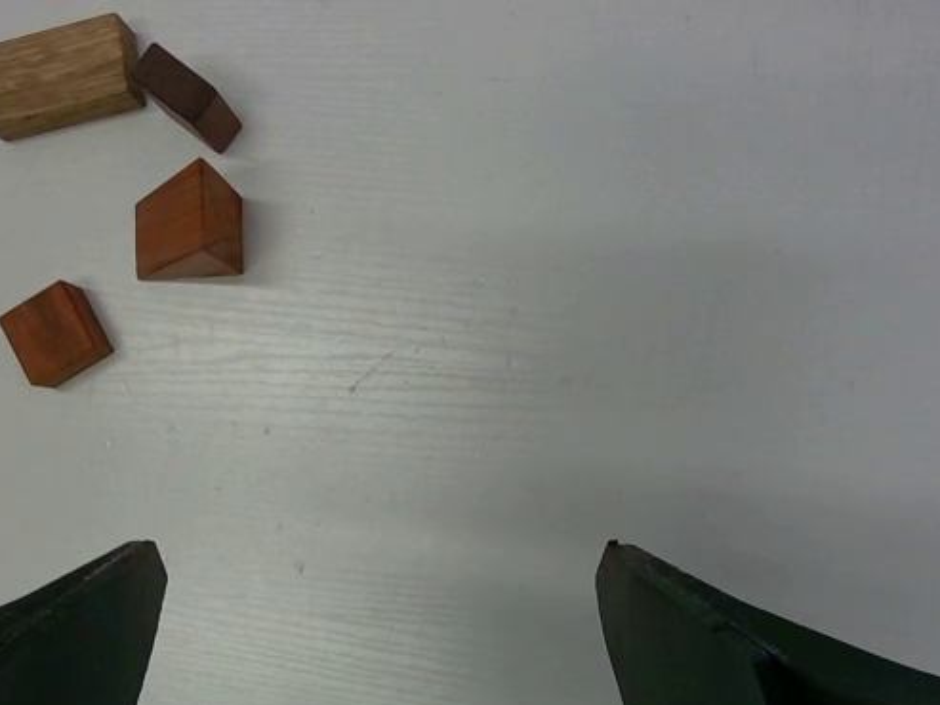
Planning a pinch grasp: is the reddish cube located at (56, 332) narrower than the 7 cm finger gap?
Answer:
Yep
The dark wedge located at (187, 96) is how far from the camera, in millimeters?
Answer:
Around 248 mm.
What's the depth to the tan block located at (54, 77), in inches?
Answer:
That's 10.6 in.
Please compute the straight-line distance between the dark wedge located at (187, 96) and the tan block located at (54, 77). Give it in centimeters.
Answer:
About 6.0 cm apart.
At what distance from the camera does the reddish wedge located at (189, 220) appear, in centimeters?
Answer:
Depth: 24.6 cm.
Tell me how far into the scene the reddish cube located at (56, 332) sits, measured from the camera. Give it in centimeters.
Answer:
I'd say 27.1 cm.
